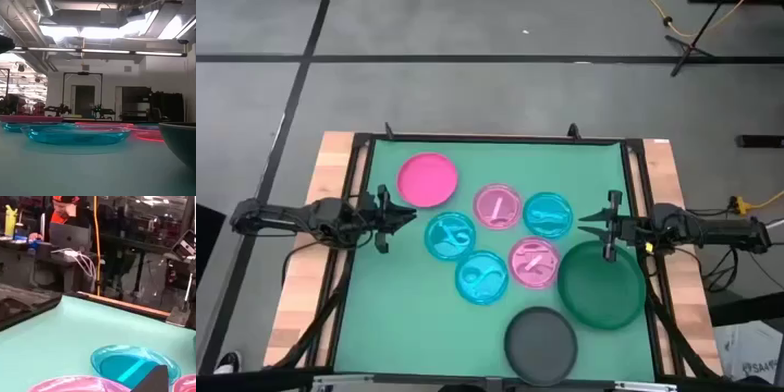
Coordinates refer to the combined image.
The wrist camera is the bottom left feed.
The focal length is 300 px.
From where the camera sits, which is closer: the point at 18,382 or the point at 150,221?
the point at 18,382

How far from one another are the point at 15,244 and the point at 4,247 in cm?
8.3

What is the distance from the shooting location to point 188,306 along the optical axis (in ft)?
2.40

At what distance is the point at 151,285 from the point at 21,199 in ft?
5.68

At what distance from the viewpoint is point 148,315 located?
79.2 cm

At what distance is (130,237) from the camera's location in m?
3.42

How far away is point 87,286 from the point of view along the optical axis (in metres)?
2.23

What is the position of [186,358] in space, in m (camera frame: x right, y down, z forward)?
(0.170, 0.125, 0.557)

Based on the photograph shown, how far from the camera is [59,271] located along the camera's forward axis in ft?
7.55

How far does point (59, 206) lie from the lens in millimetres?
2149

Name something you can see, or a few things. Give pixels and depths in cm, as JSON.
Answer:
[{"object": "person", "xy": [64, 212], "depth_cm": 217.3}]

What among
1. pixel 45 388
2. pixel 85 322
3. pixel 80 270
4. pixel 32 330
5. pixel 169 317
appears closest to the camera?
pixel 45 388

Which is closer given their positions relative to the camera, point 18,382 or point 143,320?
point 18,382

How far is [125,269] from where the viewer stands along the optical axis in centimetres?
344.7

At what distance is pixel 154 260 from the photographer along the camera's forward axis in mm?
3341

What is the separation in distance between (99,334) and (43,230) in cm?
192.1

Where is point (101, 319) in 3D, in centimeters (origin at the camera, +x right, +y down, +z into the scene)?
(1.1, 6.1, 71.2)

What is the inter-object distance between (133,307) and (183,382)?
38.2 centimetres
